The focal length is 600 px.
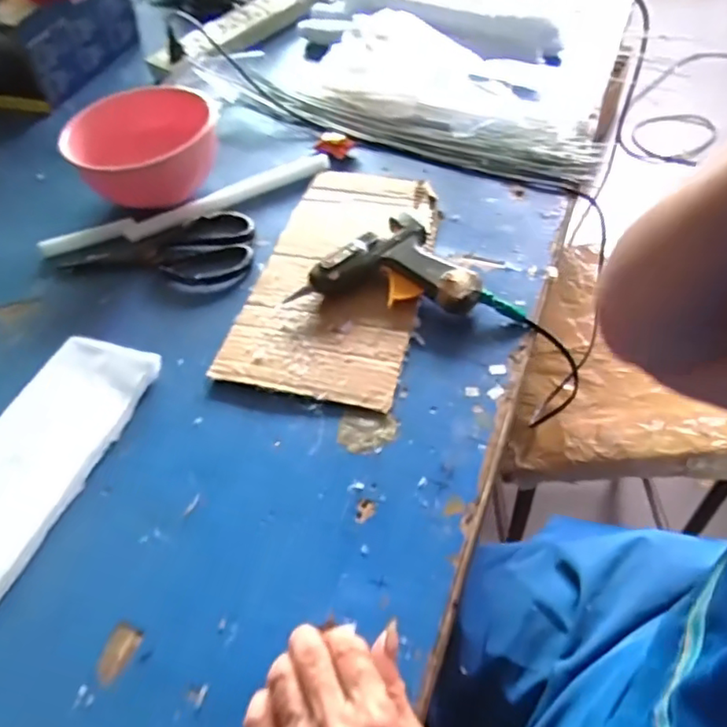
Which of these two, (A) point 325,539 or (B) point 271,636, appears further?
(A) point 325,539

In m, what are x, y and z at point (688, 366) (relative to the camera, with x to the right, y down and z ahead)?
(0.166, 0.001, 0.304)

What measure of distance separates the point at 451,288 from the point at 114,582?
317mm

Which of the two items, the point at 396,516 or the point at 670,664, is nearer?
the point at 670,664

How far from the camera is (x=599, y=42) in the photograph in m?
0.86

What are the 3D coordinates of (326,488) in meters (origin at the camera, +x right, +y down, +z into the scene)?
(-0.025, 0.085, 0.404)

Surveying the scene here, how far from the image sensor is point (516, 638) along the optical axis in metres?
0.38

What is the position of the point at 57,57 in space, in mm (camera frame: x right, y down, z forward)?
(-388, -388, 755)

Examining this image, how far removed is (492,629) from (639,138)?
5.283 feet

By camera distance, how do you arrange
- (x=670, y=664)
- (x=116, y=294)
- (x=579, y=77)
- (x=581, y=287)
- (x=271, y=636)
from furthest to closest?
(x=579, y=77) > (x=581, y=287) > (x=116, y=294) > (x=271, y=636) > (x=670, y=664)

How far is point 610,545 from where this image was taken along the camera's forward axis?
413 mm

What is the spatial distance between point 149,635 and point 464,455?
0.746 ft

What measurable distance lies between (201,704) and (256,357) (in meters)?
0.24

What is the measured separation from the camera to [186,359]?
484 millimetres

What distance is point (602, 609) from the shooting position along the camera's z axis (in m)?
0.37

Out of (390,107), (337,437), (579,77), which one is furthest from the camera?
(579,77)

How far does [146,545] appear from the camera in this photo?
15.33 inches

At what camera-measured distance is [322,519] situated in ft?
1.28

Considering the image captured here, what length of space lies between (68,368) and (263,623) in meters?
0.26

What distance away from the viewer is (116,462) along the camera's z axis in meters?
0.43

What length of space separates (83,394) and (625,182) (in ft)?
4.95

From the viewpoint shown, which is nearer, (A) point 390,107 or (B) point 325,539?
(B) point 325,539

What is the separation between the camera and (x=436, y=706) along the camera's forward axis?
377mm
